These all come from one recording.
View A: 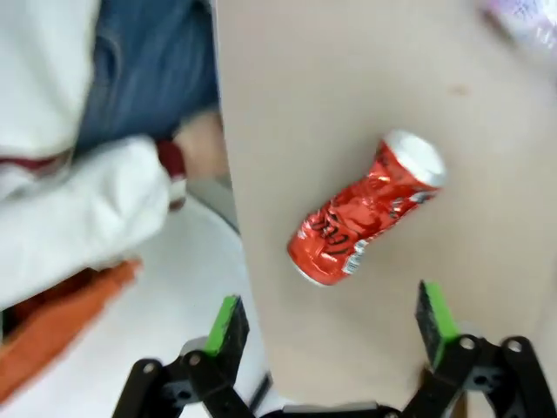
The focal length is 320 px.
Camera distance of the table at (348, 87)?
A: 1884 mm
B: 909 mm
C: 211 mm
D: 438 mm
C
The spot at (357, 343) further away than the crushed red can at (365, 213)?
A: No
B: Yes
B
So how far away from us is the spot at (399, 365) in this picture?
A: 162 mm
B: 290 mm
B
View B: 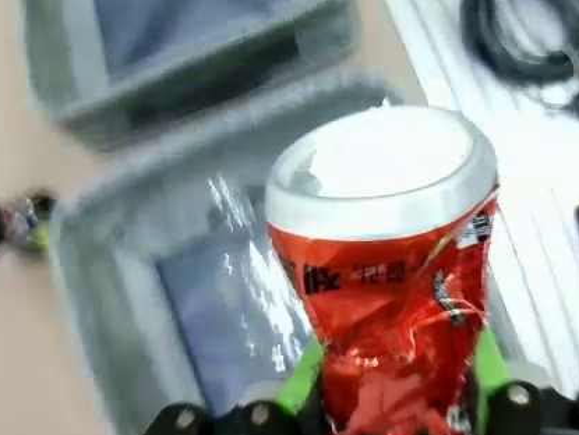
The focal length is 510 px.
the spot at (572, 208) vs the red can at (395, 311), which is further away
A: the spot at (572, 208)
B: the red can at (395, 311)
A
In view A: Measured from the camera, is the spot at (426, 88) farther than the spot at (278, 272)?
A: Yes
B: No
B
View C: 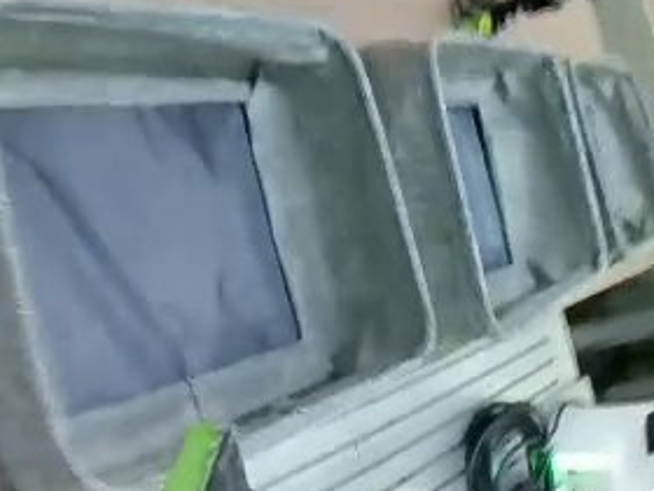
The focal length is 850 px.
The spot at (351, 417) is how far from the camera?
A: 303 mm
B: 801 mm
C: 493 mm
B
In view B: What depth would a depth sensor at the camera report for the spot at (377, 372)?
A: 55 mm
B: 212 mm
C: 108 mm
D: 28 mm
C
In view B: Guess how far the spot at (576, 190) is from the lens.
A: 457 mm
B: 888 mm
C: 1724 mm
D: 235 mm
A
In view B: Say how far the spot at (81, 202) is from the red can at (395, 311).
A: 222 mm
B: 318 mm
A
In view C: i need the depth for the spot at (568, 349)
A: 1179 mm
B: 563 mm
A
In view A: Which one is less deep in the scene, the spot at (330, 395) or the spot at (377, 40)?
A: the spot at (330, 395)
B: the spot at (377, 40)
B
